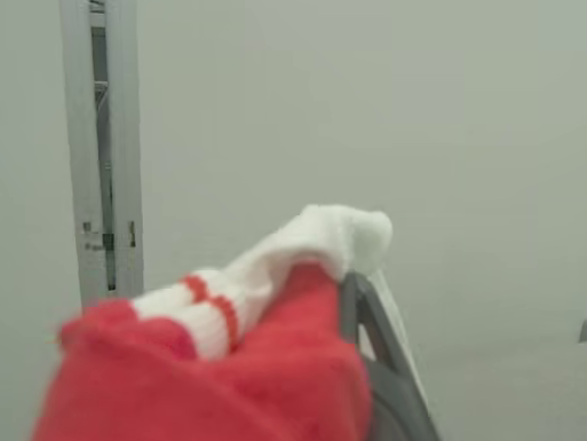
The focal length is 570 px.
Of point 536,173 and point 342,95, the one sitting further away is point 536,173.
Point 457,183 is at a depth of 0.953 meters.
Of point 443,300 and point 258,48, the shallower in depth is point 258,48.
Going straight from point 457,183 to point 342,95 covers 0.267 meters.
